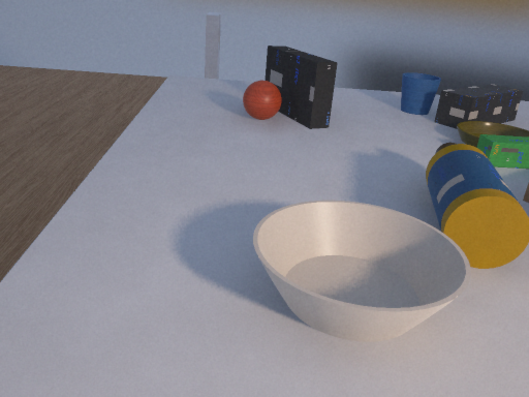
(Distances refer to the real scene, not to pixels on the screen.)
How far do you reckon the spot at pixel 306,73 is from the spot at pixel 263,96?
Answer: 6.8 cm
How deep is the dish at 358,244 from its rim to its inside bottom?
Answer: 3.5 cm
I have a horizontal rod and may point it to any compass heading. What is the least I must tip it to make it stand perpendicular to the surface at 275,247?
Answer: 31°
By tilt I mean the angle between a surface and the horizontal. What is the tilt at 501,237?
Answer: 90°
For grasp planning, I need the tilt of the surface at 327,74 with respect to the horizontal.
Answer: 90°
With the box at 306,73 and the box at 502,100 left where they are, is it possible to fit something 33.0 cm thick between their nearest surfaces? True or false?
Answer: false
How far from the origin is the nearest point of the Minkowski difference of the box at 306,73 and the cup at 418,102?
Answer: 18.5 cm
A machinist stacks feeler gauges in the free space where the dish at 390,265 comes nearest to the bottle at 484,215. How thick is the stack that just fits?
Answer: 2.6 cm
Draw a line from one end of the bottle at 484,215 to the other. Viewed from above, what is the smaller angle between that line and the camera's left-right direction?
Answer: 79°
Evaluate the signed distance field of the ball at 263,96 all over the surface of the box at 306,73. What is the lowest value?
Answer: 1.9 cm
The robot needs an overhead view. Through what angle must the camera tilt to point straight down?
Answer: 66°
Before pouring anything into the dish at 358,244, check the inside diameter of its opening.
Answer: 13.1 cm
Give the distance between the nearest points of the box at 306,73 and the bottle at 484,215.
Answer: 20.3 cm
